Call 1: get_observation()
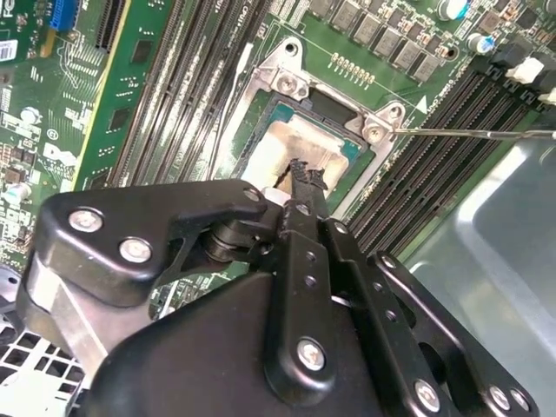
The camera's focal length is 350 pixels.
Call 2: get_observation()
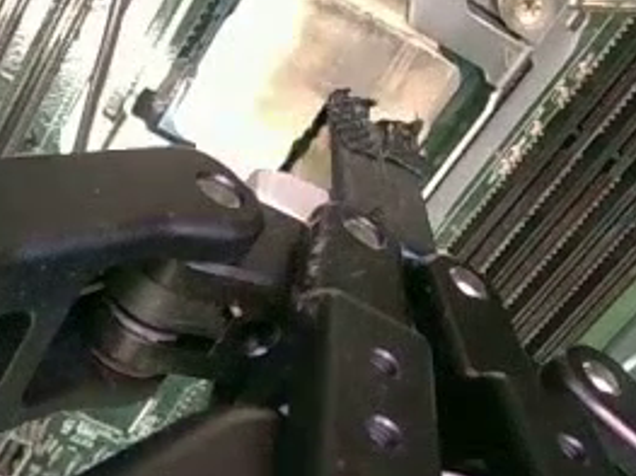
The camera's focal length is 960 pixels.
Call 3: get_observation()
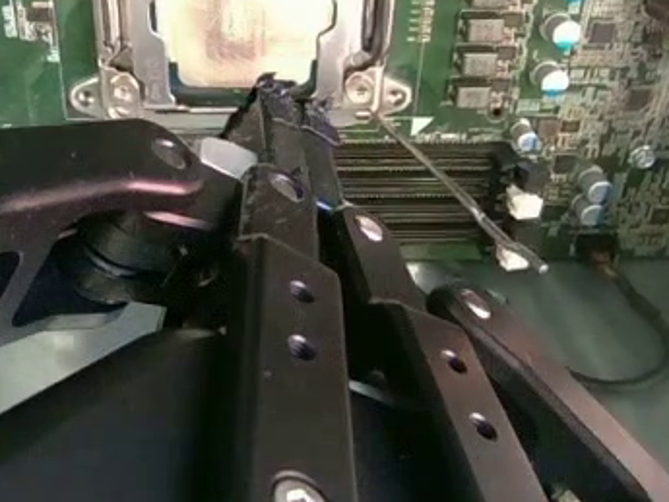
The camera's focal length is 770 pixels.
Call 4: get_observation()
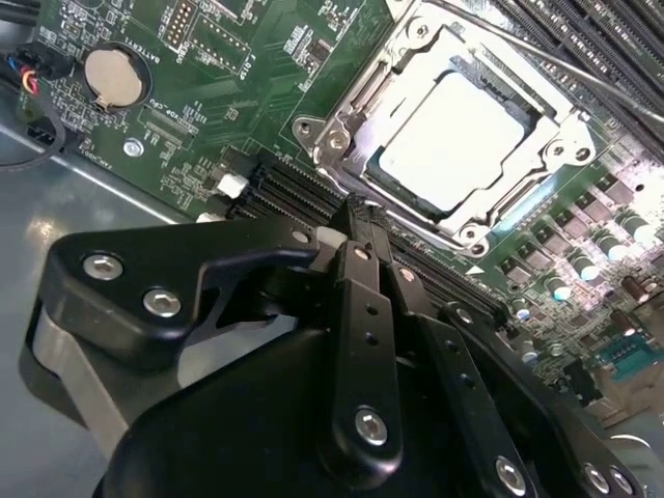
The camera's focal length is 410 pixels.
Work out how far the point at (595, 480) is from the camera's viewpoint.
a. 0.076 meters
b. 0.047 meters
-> a. 0.076 meters
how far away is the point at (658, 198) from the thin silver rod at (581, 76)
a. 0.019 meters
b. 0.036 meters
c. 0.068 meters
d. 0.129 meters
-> c. 0.068 meters
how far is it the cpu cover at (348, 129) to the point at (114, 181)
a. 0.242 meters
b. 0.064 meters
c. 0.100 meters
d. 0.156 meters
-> c. 0.100 meters
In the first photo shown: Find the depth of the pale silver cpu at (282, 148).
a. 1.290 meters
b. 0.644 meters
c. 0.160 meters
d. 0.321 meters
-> c. 0.160 meters
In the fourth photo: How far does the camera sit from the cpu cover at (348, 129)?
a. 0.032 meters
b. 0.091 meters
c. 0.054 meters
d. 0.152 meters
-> d. 0.152 meters
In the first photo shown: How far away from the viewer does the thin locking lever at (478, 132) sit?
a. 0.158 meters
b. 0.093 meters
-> a. 0.158 meters
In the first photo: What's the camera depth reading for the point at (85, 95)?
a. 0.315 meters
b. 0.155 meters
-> b. 0.155 meters
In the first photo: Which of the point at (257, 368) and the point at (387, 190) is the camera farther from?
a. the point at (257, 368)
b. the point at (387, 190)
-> b. the point at (387, 190)
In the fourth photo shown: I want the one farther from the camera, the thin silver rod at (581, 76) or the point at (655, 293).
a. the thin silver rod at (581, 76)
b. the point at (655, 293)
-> b. the point at (655, 293)
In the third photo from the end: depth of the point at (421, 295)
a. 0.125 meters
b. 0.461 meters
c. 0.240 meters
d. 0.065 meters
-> a. 0.125 meters
